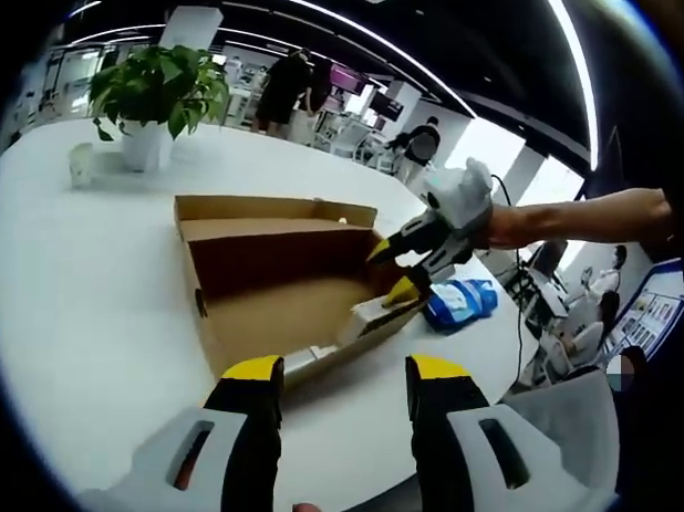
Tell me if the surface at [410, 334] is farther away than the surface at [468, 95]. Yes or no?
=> no
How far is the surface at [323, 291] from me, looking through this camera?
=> 35.7 cm
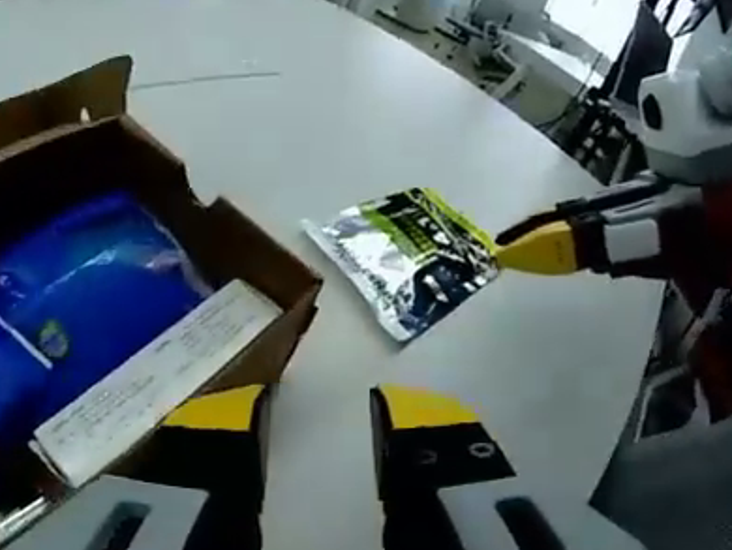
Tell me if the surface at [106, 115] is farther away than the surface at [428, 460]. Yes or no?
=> yes
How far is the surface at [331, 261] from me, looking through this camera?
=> 28.8 cm
